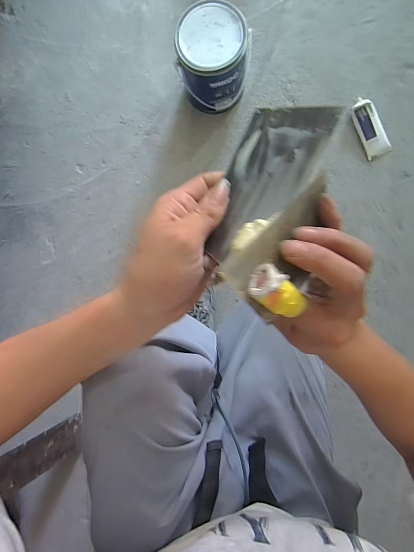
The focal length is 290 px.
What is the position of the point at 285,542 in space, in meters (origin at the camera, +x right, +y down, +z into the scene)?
(0.067, 0.226, 0.253)

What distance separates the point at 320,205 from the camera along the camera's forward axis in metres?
0.212

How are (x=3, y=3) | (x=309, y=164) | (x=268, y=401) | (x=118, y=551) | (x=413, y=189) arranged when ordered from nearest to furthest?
(x=309, y=164) → (x=118, y=551) → (x=268, y=401) → (x=413, y=189) → (x=3, y=3)

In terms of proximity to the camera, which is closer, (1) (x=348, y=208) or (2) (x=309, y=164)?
(2) (x=309, y=164)

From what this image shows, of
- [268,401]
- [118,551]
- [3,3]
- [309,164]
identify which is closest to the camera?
[309,164]

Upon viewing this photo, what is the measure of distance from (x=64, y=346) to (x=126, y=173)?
2.009 feet

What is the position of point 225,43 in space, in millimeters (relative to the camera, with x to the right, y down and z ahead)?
(36, -459, 572)

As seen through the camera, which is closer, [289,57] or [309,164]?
[309,164]

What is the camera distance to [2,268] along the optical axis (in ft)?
2.541

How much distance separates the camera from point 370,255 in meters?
0.197

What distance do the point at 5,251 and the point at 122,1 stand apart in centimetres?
72.0

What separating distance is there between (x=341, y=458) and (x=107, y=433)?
70.6 cm

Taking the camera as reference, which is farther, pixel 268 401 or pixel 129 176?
pixel 129 176

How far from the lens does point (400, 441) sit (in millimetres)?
343

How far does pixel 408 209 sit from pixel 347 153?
0.643 feet

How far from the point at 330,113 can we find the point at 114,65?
2.523ft

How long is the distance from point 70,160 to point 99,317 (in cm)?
69.2

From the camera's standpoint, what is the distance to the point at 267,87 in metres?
0.716

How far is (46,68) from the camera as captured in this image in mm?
759

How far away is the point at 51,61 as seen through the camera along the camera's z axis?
75.7cm

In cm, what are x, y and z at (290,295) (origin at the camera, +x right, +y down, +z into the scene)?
(5.2, 1.2, 18.4)

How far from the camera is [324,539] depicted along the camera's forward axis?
25.5 cm

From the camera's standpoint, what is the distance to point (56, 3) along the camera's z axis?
0.758 metres
